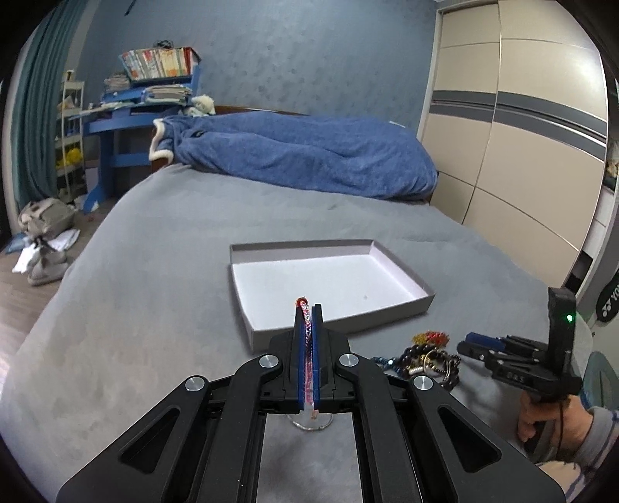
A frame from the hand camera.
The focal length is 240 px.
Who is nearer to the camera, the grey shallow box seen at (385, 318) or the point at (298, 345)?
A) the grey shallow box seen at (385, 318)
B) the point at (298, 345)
B) the point at (298, 345)
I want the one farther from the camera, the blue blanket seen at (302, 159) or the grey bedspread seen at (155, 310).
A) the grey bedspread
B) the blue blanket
B) the blue blanket
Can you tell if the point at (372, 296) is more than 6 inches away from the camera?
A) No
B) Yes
B) Yes
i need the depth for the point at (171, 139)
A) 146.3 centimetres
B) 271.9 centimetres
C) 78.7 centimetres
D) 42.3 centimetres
C) 78.7 centimetres
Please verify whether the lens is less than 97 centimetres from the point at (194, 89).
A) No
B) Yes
A) No
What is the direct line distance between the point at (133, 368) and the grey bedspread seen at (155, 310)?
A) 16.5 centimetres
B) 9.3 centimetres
B) 9.3 centimetres
